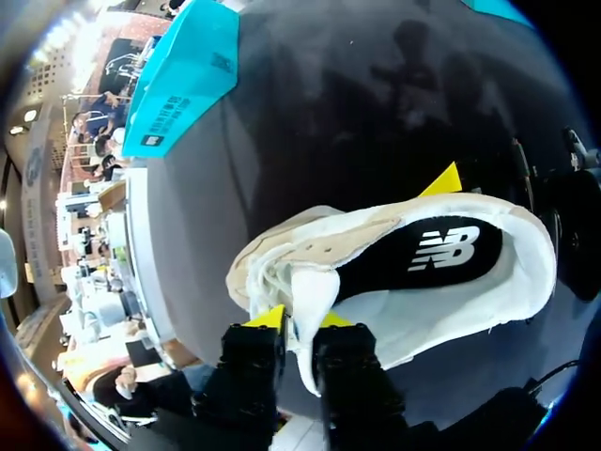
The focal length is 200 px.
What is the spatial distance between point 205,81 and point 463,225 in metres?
0.379

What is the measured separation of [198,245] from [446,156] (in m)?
0.418

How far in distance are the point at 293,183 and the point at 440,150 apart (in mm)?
162

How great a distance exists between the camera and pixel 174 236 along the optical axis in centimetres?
44.0

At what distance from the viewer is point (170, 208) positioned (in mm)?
440

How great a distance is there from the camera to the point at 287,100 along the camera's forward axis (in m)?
0.214

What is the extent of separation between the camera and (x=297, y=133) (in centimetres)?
21.4

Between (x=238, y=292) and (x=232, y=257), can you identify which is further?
(x=232, y=257)

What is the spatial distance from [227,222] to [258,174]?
3.85 inches

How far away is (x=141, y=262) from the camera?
86.2 centimetres

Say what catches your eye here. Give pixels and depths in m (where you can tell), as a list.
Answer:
- white tongue [306, 282]
- black insole [423, 259]: 0.127 m

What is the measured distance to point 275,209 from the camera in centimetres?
24.4

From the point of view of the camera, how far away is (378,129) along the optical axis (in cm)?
16.4

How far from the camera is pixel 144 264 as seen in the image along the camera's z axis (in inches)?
34.32

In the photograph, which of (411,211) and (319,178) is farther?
(319,178)

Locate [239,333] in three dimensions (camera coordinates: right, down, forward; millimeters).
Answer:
(-27, 47, 79)

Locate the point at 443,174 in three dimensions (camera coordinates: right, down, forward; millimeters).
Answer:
(99, -38, 106)

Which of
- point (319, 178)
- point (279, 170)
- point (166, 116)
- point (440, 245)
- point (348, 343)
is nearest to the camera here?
point (348, 343)
